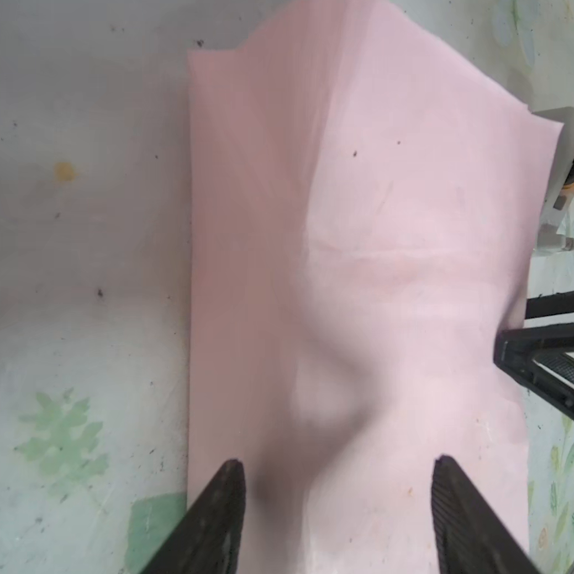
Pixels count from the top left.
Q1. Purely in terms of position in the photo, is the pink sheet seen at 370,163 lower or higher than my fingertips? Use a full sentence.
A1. The pink sheet seen at 370,163 is higher in the photo.

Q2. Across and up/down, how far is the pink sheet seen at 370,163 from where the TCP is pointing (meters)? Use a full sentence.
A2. The in-plane displacement between the gripper axis and the pink sheet seen at 370,163 amounts to 0.009 metres to the right and 0.067 metres up.

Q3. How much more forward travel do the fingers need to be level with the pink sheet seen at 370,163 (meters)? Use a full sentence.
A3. The gripper's remaining advance to be level with the pink sheet seen at 370,163 is 0.037 metres.

